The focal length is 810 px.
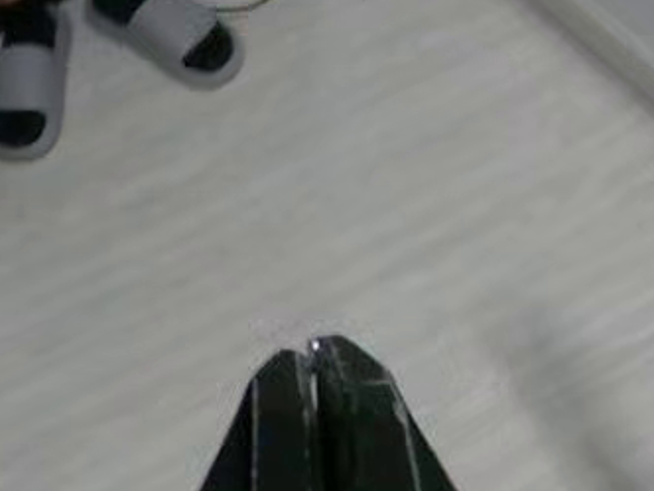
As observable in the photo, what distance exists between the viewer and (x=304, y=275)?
2.948ft

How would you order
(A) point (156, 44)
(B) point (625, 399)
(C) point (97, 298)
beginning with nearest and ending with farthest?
(B) point (625, 399), (C) point (97, 298), (A) point (156, 44)

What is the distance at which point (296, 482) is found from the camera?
0.076 meters

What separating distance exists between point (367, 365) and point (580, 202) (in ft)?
2.865

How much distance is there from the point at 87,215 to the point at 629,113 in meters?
0.648

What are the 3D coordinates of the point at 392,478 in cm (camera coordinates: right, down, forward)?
(0.6, 2.2, 7.5)

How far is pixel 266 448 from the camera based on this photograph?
80mm

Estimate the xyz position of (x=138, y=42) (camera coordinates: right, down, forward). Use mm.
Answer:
(-254, -273, 1091)

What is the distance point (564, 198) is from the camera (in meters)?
0.922

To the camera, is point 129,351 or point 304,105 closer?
point 129,351

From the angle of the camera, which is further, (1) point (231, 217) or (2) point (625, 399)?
(1) point (231, 217)

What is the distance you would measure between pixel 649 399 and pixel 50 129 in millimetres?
745

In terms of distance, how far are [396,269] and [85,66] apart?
0.534 m

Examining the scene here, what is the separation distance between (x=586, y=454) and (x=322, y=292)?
310 millimetres

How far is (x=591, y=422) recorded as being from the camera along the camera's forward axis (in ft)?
2.615

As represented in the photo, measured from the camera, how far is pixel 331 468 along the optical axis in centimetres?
8.0

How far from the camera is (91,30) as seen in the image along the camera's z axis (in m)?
1.140

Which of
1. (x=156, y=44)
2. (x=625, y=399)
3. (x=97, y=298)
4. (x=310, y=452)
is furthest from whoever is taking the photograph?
(x=156, y=44)

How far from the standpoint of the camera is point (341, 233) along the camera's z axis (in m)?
0.923

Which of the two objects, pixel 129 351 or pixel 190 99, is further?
pixel 190 99

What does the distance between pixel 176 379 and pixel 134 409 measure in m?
0.053

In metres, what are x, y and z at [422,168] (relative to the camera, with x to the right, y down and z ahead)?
(0.111, -0.087, 0.959)

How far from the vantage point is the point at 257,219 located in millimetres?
940
